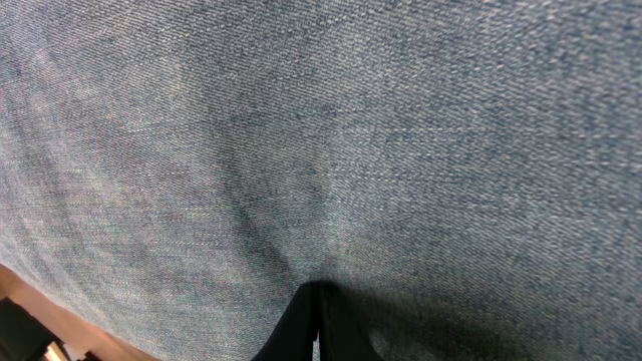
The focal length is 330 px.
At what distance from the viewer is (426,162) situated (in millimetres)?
68

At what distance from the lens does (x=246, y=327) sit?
10.8 centimetres

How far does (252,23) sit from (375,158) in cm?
3.9

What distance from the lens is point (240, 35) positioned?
7.1 cm

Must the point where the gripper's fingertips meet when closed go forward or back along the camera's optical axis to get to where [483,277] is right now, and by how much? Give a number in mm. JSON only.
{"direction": "back", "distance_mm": 23}

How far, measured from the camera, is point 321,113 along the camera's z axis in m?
0.07

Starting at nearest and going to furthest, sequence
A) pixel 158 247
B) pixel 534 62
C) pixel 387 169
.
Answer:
pixel 534 62, pixel 387 169, pixel 158 247

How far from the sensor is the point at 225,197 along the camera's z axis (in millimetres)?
93

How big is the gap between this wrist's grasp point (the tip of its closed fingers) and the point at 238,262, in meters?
0.03

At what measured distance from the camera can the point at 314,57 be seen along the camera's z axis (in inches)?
2.72

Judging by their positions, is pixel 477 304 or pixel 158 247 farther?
pixel 158 247

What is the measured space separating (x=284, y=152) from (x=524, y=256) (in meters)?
0.06

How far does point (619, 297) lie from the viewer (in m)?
0.06

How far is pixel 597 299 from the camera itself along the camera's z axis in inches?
2.48

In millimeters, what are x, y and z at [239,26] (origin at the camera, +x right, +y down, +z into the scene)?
(-17, -33, 70)

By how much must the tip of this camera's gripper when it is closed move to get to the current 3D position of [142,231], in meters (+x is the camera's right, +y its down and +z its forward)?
(-0.063, -0.016, 0.022)

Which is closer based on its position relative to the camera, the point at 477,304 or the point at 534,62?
the point at 534,62

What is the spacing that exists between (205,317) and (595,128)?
0.12 m

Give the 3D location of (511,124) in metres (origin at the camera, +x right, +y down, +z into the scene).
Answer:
(0.035, -0.010, 0.058)

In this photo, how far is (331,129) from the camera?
7.5cm

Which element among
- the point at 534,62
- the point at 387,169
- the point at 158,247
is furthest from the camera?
the point at 158,247

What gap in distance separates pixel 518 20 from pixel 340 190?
47 mm

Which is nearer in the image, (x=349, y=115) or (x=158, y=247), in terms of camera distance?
(x=349, y=115)

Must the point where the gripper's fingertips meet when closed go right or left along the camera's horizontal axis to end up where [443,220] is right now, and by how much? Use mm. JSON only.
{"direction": "right", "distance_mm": 28}

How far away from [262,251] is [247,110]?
0.04 metres

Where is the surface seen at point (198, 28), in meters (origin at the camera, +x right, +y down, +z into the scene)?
(-0.028, -0.035, 0.074)
